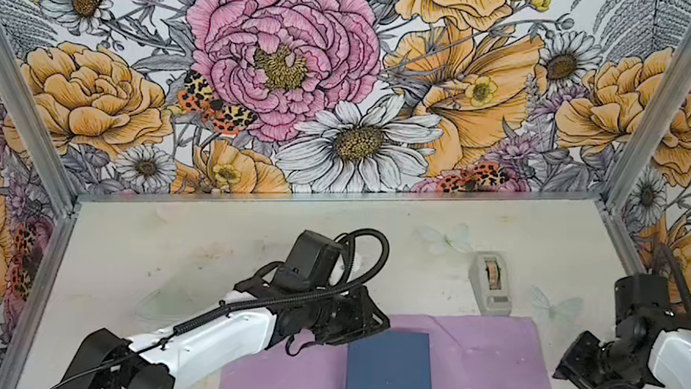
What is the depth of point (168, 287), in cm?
108.3
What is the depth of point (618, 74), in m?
1.069
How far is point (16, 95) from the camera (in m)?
1.059
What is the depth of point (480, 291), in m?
1.060
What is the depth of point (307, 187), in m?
1.272
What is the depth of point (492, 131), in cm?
116.8
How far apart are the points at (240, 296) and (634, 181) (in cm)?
96.7
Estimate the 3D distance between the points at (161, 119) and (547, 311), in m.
0.826
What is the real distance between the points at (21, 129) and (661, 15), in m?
1.172
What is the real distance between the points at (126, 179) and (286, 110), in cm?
40.2
